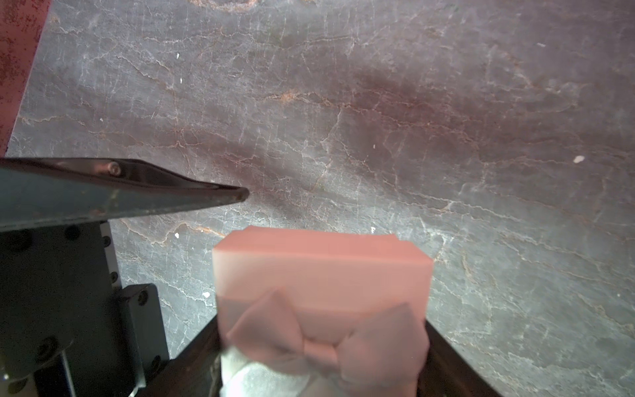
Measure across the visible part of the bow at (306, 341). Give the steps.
Real size ≈ 6.6 cm
Edge pixels: (226, 333), (426, 353)
Size in pixels = √((426 - 226)² + (353 - 333)²) = 201 px
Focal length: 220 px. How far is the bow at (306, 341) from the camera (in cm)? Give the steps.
Distance = focal length · real size / size in pixels = 220 · 6.6 / 201 = 7.2 cm
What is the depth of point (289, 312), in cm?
7.3
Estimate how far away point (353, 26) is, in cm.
22.9
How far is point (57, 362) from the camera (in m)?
0.10
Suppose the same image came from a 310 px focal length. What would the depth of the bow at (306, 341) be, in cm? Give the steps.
Distance = focal length · real size / size in pixels = 310 · 6.6 / 201 = 10.2 cm
